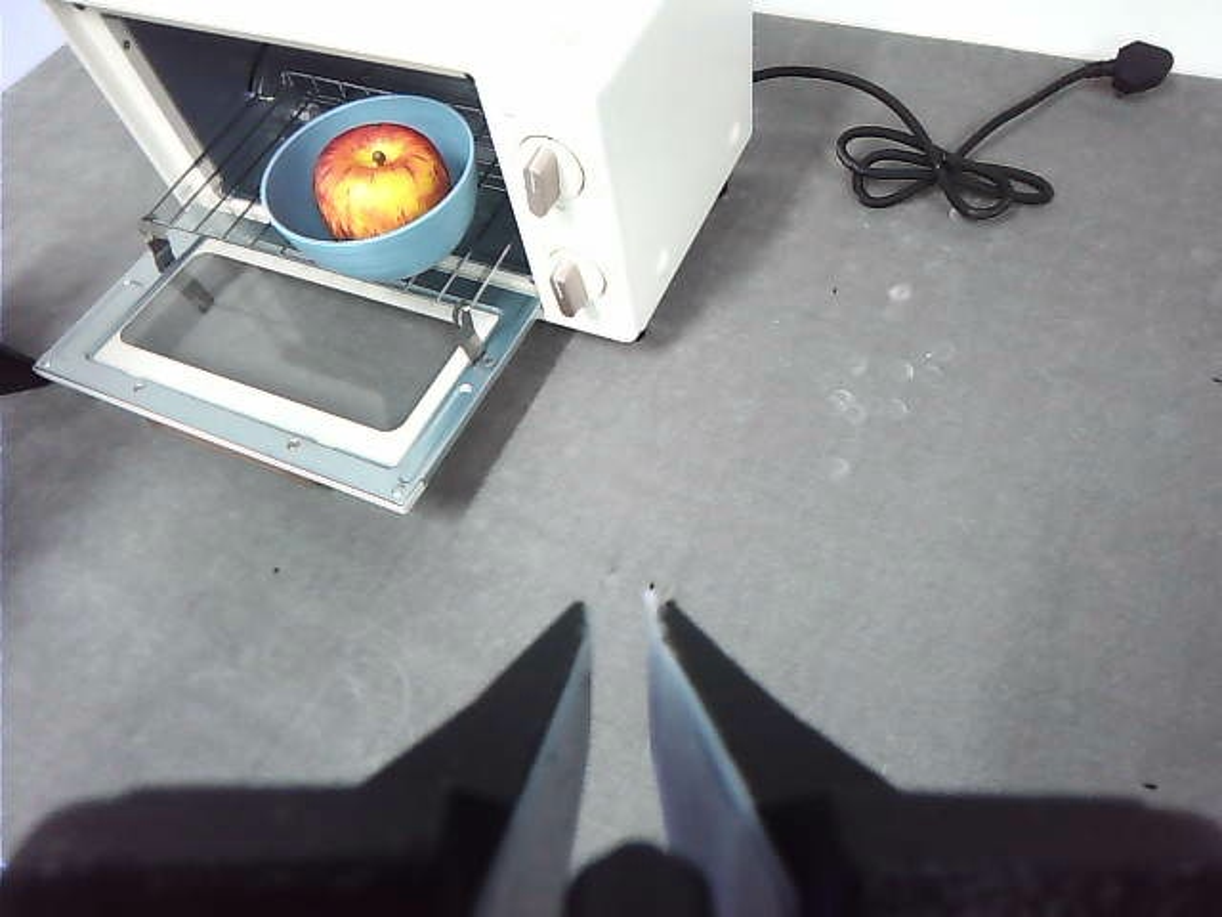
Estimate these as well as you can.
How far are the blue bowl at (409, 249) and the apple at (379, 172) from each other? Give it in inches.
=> Looks like 1.6 in.
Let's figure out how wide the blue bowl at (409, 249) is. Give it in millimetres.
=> About 121 mm across.
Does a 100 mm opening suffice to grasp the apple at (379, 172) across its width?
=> yep
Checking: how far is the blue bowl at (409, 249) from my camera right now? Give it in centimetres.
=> Close to 45.4 cm.
